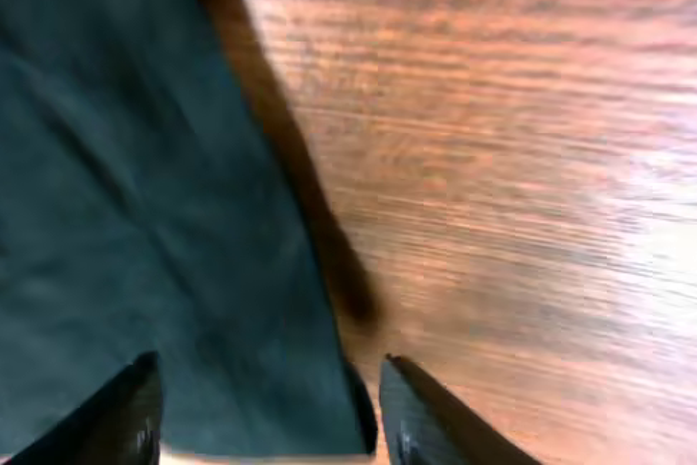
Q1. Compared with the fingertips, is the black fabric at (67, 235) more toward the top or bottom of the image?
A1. top

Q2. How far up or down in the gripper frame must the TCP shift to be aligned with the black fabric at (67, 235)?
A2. up 22 mm

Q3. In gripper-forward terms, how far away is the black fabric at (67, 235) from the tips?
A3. 19 mm

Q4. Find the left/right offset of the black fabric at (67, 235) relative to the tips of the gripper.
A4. left 48 mm

